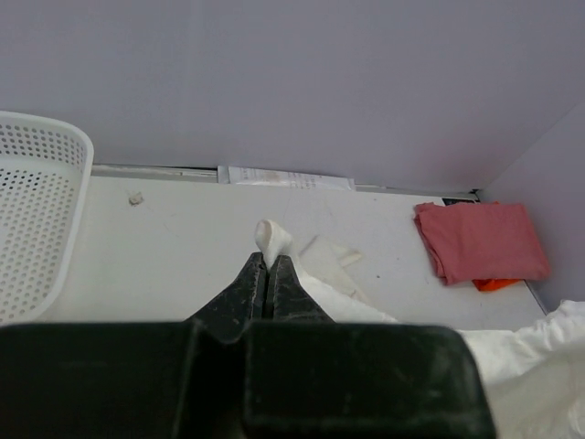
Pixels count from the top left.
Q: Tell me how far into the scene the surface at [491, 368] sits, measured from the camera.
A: 35.3 centimeters
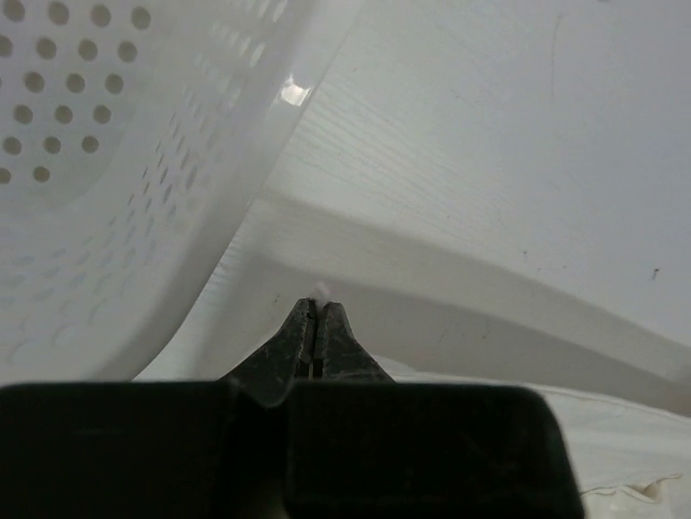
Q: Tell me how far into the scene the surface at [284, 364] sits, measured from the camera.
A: 8.8 centimeters
